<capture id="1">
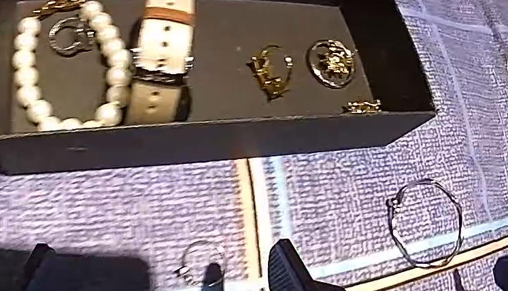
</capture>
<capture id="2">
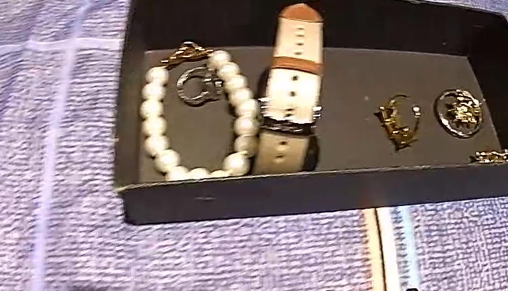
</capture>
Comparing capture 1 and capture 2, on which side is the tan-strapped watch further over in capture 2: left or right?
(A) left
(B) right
B
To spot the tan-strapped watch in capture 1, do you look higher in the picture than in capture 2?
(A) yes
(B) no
A
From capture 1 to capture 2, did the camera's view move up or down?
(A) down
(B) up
B
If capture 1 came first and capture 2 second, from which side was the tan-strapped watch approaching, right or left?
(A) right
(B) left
B
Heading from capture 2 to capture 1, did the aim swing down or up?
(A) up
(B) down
B
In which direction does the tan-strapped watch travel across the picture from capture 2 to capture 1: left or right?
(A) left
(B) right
A
